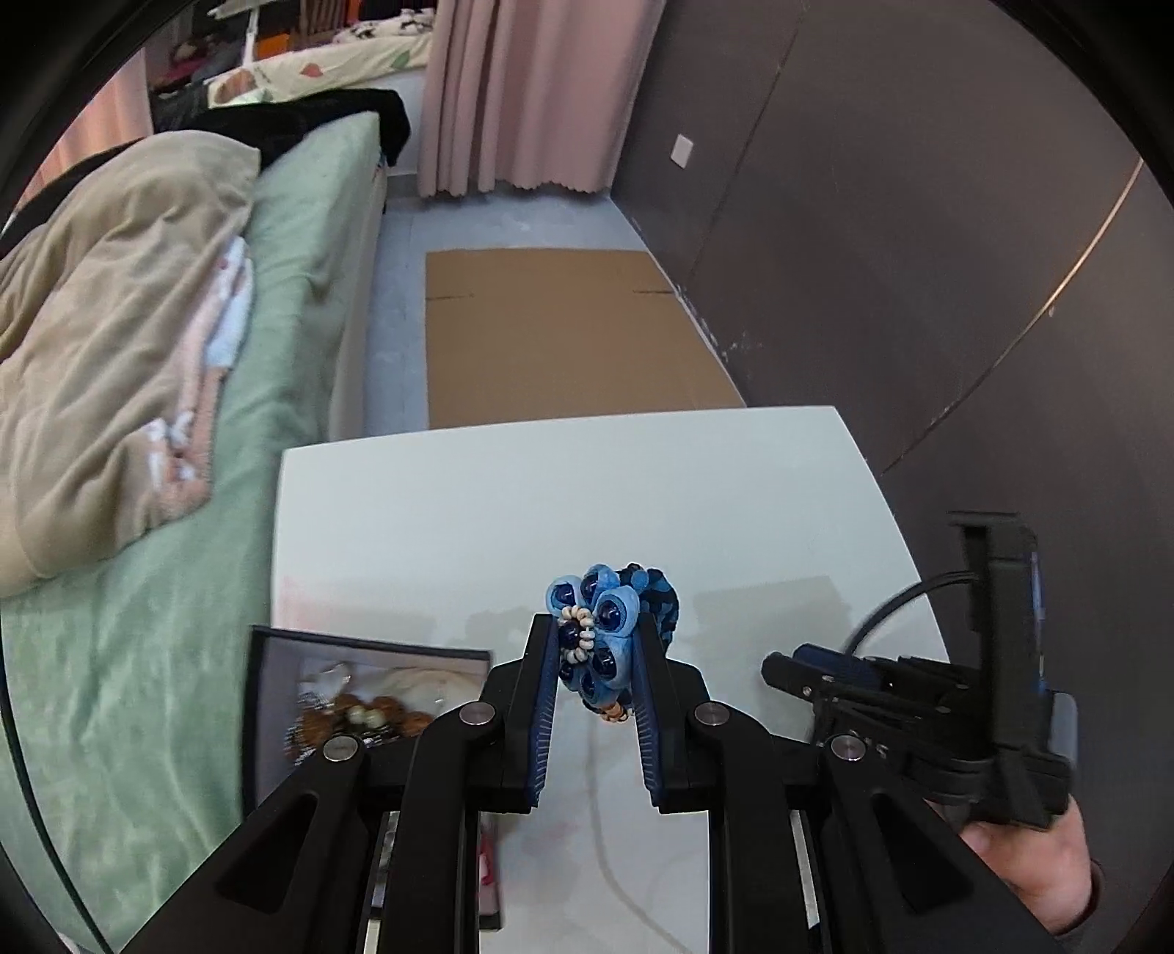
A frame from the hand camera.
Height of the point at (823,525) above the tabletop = 0.0 cm
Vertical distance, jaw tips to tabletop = 10.1 cm
